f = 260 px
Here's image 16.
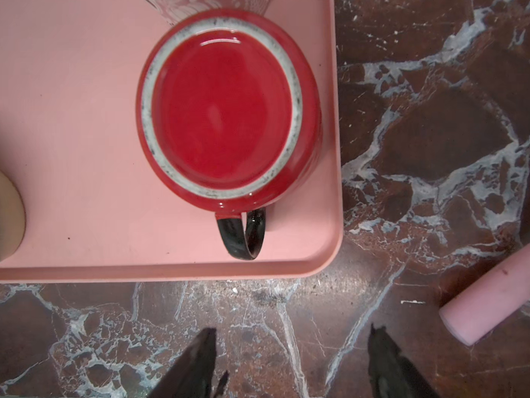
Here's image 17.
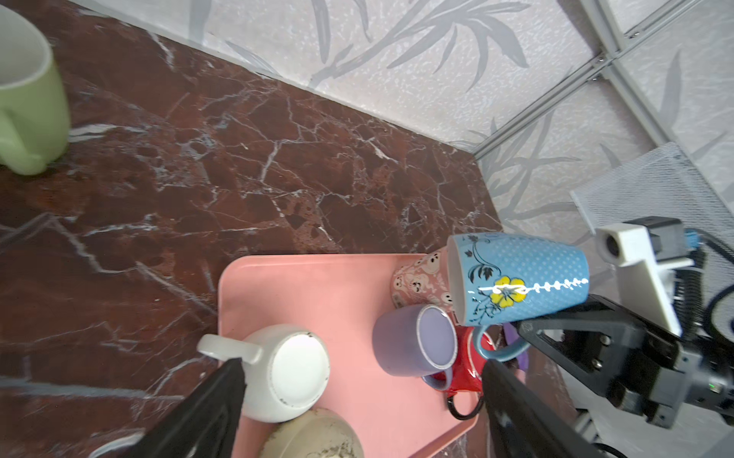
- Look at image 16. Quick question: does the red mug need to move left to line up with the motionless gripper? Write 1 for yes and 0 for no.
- 0
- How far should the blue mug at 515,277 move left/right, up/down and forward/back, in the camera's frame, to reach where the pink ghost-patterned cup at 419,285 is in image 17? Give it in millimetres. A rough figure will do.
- 47 millimeters to the left / 41 millimeters down / 165 millimeters forward.
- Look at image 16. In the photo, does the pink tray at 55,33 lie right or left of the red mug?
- Left.
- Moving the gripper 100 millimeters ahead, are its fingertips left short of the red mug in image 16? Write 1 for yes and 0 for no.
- 0
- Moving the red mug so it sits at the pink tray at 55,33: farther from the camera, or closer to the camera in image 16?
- Farther.
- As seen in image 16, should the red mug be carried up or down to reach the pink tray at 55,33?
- Up.
